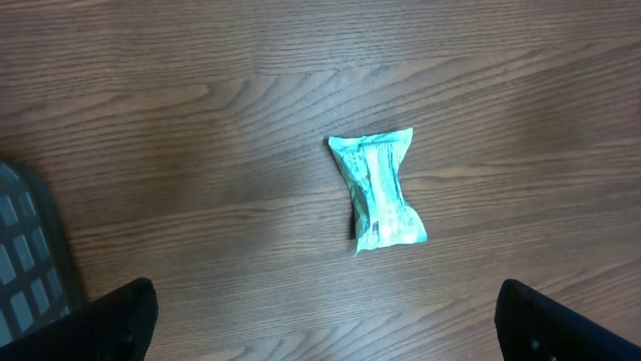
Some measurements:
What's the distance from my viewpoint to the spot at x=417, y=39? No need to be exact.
about 34 centimetres
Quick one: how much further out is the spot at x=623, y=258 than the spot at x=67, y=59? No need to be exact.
about 13 centimetres
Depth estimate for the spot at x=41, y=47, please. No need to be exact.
about 29 centimetres
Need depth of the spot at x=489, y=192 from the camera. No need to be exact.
about 38 centimetres
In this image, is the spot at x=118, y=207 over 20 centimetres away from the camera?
yep
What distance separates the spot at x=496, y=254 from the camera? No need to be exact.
about 40 centimetres
